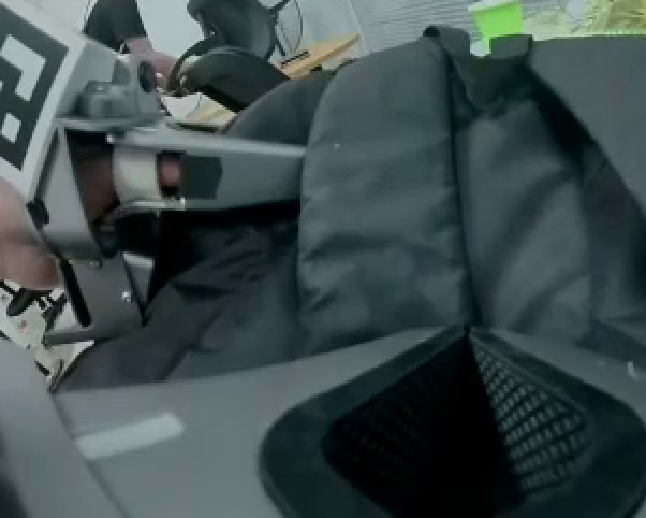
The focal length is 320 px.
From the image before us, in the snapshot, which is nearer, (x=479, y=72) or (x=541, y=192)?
(x=541, y=192)

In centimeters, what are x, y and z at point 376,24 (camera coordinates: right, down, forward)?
(17.5, -112.0, 133.0)

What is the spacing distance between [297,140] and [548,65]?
132 mm

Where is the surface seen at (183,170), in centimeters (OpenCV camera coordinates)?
(-6.5, -3.6, 15.3)

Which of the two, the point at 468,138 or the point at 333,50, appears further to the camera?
the point at 333,50

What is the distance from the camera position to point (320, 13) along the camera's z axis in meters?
1.94

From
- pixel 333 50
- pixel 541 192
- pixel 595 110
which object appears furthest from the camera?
pixel 333 50

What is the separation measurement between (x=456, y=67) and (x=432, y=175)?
65 mm

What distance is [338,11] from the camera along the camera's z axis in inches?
64.87

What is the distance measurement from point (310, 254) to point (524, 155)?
0.10 m

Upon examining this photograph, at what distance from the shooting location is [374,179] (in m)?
0.13

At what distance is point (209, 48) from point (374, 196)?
67.9 centimetres

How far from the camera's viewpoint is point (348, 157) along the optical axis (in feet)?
0.45

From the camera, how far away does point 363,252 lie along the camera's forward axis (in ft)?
0.41

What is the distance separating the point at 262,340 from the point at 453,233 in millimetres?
88

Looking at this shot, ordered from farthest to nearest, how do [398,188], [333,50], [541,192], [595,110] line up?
1. [333,50]
2. [398,188]
3. [541,192]
4. [595,110]

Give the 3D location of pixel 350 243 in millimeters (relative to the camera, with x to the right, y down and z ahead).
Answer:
(10, -6, 127)

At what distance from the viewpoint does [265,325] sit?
14.7 cm

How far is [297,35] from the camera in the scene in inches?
80.00

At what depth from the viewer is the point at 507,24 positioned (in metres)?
0.27

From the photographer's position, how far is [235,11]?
0.53 m

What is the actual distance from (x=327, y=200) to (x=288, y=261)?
41 millimetres

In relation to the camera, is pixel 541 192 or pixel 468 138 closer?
pixel 541 192
